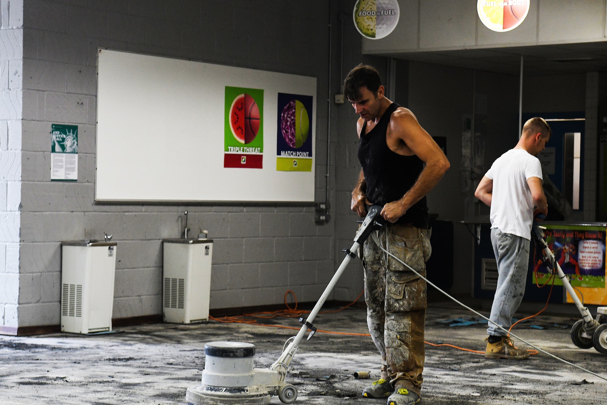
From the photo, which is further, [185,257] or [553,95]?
[553,95]

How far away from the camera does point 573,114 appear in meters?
11.8

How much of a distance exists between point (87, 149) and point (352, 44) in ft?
11.2

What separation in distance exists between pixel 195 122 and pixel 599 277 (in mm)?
4203

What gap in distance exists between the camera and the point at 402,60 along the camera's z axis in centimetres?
1051

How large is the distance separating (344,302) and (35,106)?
13.5ft

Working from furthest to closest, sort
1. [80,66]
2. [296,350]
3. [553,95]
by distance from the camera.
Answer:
1. [553,95]
2. [80,66]
3. [296,350]

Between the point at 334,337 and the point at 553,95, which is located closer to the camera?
the point at 334,337

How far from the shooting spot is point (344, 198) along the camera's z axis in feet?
34.1

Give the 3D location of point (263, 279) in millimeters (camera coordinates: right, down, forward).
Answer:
(-405, 778, 9844)

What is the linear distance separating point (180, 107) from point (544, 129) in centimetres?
353

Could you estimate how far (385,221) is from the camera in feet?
16.6

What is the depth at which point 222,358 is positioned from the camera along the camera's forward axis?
4738mm

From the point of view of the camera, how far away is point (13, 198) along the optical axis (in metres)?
7.81

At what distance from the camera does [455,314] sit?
9.81 metres

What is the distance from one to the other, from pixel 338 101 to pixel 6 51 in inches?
148

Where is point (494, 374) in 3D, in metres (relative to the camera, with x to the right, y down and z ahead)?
(1.22, 1.10, 6.16)

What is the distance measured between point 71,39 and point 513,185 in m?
3.86

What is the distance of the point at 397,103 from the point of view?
34.1 feet

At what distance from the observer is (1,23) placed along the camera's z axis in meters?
7.89

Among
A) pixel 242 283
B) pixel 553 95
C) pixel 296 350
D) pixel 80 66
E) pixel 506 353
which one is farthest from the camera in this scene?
pixel 553 95

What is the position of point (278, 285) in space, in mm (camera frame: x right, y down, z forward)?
(-262, 857, 10007)

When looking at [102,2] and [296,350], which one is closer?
[296,350]
